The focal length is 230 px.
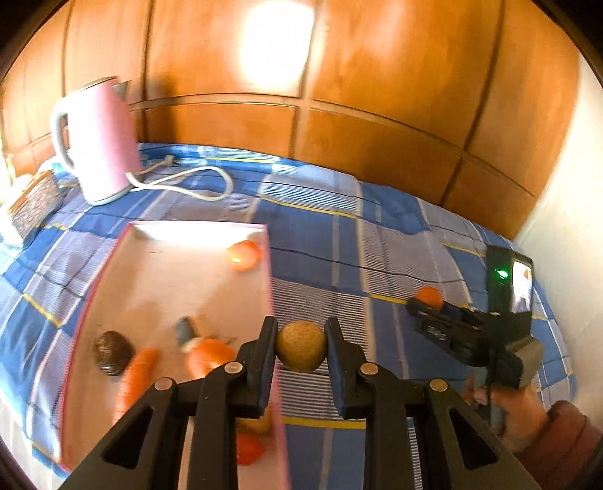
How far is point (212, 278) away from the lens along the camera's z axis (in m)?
0.25

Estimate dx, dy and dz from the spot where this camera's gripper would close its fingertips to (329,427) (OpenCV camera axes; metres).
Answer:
(0.025, 0.103, 0.027)

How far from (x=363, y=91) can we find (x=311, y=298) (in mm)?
406

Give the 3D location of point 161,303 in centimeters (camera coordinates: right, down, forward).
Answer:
(-14.5, 4.3, 20.9)

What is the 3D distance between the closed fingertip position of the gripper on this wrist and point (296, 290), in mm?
130

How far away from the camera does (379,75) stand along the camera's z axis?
32.2 cm

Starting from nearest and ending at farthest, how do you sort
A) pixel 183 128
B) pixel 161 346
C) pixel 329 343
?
1. pixel 329 343
2. pixel 161 346
3. pixel 183 128

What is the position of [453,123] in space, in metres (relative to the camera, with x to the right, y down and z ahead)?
(0.340, -0.308, 0.359)

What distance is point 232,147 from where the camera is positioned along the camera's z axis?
1.498 ft

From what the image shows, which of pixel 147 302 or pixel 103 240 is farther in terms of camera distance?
pixel 103 240

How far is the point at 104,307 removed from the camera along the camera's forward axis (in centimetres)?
18.1

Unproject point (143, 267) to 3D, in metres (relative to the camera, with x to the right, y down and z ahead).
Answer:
(-0.189, 0.006, 0.235)

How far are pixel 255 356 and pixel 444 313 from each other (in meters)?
0.26

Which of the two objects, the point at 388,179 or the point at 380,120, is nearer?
the point at 380,120

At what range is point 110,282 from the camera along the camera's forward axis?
198 millimetres

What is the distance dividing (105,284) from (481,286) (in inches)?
22.15

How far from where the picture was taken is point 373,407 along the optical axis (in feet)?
0.19

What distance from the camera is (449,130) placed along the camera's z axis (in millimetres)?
374

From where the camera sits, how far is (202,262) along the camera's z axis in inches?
10.17

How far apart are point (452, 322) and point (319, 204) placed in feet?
0.93

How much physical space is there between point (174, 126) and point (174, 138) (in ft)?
0.10

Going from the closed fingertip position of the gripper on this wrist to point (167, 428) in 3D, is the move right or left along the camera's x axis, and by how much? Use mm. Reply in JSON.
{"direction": "left", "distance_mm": 39}

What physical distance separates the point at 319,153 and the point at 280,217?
0.21 metres

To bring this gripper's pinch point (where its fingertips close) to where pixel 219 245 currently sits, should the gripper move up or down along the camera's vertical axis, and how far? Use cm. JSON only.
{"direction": "up", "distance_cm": 5.7}

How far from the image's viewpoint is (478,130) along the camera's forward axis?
35.1 cm

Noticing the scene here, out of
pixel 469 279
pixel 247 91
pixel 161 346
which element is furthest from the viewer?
pixel 247 91

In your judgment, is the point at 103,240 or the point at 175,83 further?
the point at 175,83
